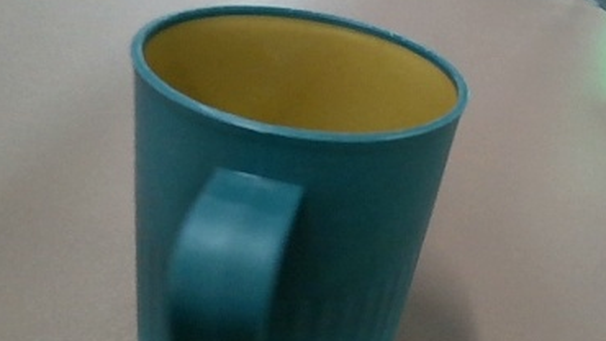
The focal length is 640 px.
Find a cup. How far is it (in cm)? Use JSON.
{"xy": [343, 110], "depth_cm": 19.2}
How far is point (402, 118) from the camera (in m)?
0.181
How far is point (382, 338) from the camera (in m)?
0.173
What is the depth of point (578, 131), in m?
0.406
